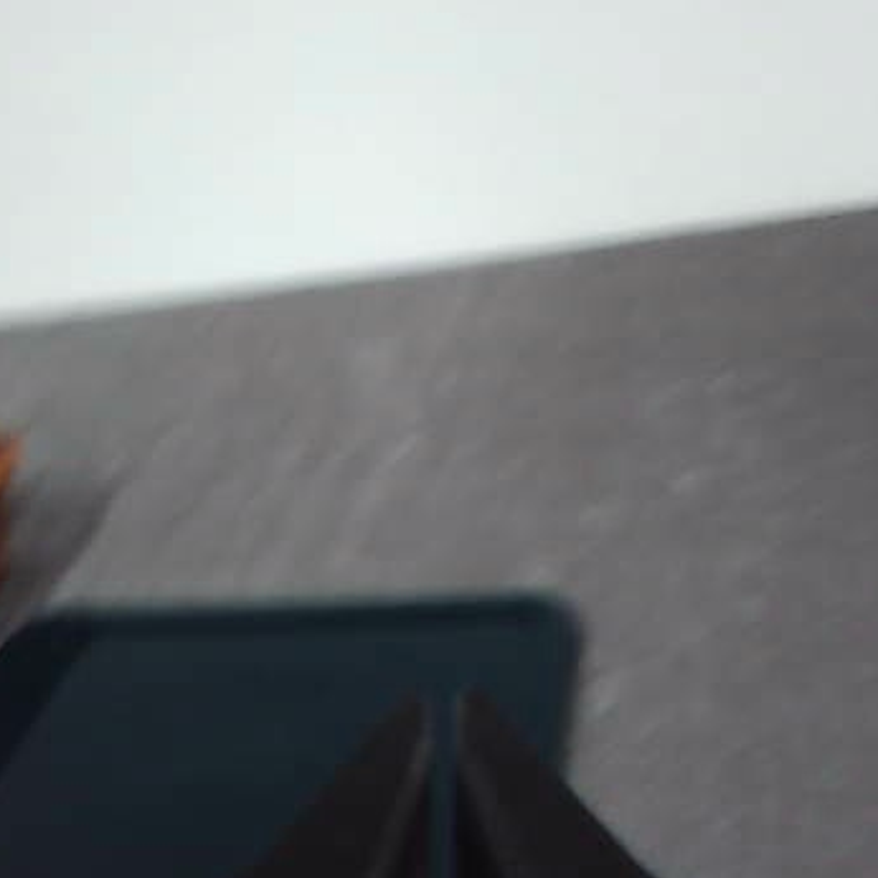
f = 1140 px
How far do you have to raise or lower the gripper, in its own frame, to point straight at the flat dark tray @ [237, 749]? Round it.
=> 20 cm down.
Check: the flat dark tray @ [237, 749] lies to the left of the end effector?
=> yes
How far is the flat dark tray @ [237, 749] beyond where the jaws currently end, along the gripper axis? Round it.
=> Approx. 27 cm.
